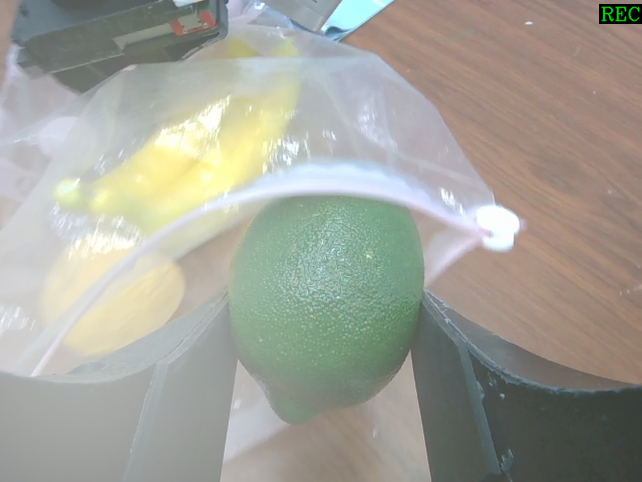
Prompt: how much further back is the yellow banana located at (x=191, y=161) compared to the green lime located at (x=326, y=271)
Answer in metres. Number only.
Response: 0.102

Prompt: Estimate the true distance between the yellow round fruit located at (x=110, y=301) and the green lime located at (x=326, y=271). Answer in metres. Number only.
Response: 0.114

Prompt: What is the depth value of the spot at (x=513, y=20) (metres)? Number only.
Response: 0.343

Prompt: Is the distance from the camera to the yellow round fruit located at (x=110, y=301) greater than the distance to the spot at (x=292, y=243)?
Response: yes

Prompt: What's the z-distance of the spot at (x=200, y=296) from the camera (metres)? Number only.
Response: 0.231

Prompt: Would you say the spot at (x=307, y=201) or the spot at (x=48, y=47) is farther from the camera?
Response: spot at (x=48, y=47)

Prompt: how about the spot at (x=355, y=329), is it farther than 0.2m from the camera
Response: no

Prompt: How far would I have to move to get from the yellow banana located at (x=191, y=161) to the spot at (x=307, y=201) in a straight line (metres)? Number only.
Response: 0.117

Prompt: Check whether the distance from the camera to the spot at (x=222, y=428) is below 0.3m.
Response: yes

